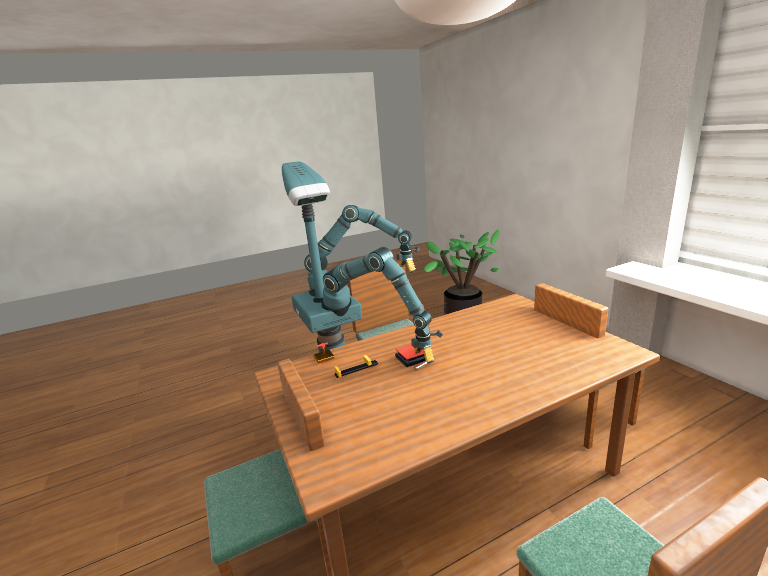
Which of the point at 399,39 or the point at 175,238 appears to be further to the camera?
the point at 175,238

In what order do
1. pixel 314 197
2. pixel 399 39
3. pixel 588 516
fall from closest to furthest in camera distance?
pixel 588 516 < pixel 314 197 < pixel 399 39

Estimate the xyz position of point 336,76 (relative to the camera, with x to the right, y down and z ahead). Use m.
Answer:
(-0.777, -3.458, 6.819)

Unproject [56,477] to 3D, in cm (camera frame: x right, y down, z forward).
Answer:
(-200.2, 115.9, 255.0)

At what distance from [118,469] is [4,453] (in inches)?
37.01

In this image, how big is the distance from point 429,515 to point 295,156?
19.967 ft

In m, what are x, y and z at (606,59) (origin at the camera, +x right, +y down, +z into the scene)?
(1.649, -1.694, 3.092)

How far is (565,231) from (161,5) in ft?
11.70

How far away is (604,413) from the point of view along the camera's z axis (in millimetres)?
2675

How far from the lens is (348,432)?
1612 mm

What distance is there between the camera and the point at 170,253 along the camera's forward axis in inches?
256.04

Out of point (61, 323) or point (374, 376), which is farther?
point (61, 323)

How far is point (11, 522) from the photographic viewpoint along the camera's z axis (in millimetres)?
2262

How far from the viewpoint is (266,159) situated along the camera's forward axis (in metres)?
6.72

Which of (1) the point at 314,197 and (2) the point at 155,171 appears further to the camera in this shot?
(2) the point at 155,171

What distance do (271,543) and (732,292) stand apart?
2874mm

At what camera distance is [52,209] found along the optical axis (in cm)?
570.3

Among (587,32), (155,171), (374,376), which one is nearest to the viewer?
(374,376)

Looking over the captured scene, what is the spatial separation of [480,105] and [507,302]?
272.5 cm

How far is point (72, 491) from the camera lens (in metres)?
2.43

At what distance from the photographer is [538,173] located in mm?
3922

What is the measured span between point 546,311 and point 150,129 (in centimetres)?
602.0

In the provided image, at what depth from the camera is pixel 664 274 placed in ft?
9.09
